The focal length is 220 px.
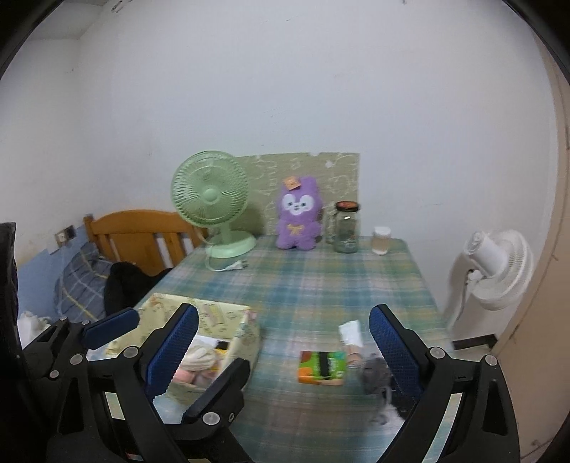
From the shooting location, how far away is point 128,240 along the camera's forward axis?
0.942 m

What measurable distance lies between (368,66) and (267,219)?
0.636 m

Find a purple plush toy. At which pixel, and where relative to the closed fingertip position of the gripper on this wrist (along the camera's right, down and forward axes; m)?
(299, 213), offset (0.045, -0.127, 0.507)

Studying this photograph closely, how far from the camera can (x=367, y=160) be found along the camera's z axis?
61.1 cm

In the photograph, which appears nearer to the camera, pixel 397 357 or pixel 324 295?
pixel 397 357

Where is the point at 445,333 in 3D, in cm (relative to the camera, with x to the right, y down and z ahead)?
(31.7, 17.3, 31.6)

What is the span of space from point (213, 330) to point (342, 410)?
0.247 m

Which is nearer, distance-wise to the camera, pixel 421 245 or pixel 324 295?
pixel 324 295

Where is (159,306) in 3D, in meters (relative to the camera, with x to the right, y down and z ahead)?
(-0.230, 0.113, 0.350)

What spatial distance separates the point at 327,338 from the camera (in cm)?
36.7

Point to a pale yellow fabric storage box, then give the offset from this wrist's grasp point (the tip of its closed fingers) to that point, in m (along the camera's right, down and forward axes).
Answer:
(245, 332), offset (-0.053, 0.086, 0.156)

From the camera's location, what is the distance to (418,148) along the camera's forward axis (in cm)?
55.1

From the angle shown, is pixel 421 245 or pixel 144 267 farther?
pixel 144 267

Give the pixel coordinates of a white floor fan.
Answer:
[498,267]

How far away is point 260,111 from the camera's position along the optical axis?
1.980ft

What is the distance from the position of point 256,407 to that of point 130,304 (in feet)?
2.604

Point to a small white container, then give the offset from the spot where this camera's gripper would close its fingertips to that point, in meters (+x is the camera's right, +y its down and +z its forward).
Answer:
(381, 239), offset (0.281, -0.051, 0.461)

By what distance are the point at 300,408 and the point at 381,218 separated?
621mm

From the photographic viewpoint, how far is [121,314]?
0.132 m

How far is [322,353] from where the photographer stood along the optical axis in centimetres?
31.3

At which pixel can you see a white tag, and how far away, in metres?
(351, 333), 0.349 metres

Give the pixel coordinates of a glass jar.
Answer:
(346, 228)

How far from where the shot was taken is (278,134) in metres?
0.632
